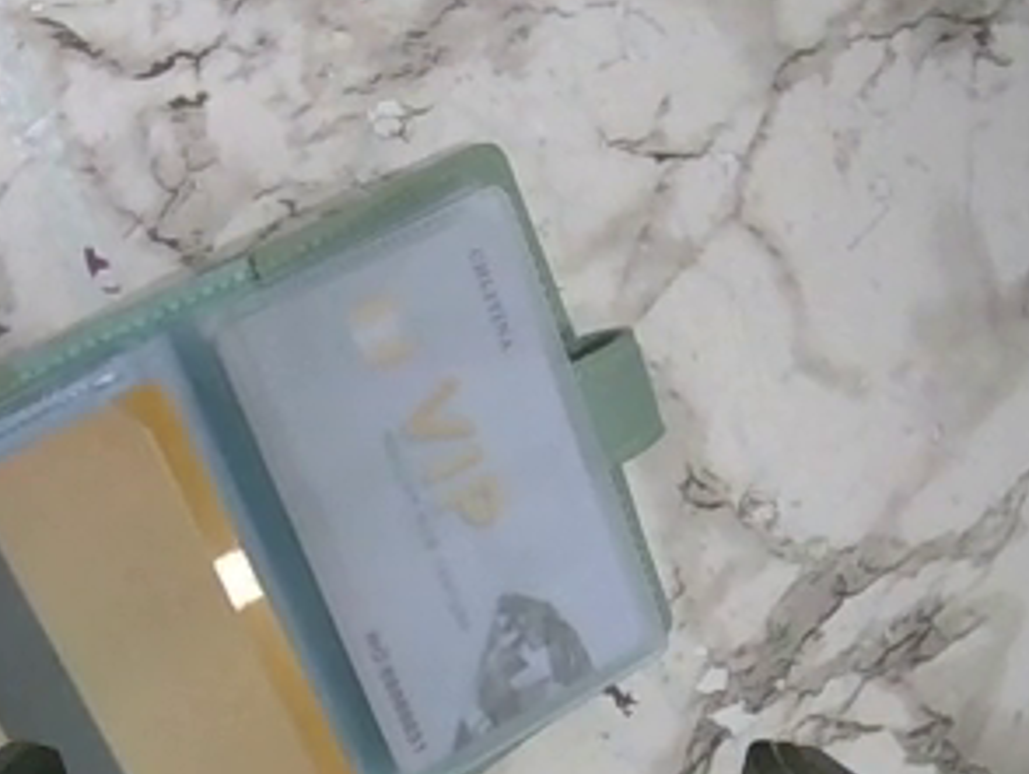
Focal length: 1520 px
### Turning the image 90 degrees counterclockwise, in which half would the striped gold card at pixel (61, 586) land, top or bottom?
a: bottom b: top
a

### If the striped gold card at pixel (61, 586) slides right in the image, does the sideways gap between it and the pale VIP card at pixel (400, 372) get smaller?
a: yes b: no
a

